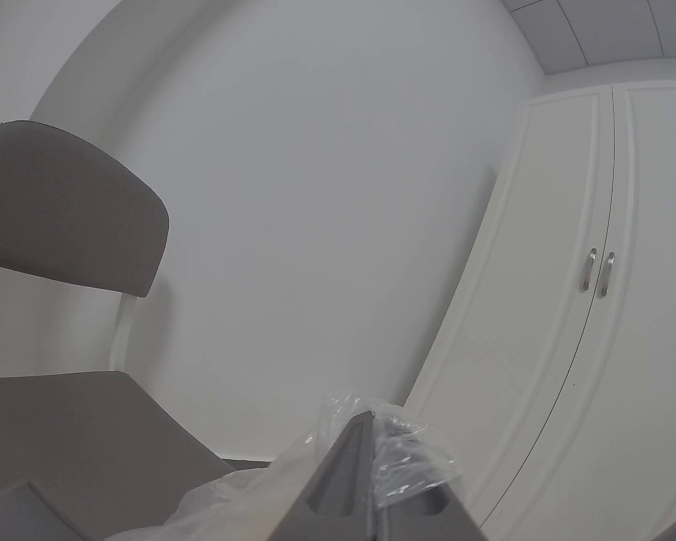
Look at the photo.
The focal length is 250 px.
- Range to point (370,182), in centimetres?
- 79.9 centimetres
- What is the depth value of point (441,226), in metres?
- 0.959 metres
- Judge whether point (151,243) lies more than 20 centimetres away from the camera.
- Yes
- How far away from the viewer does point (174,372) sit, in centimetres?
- 60.7 centimetres
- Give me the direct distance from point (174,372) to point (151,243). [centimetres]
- 38.2 centimetres
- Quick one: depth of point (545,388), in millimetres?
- 413 millimetres
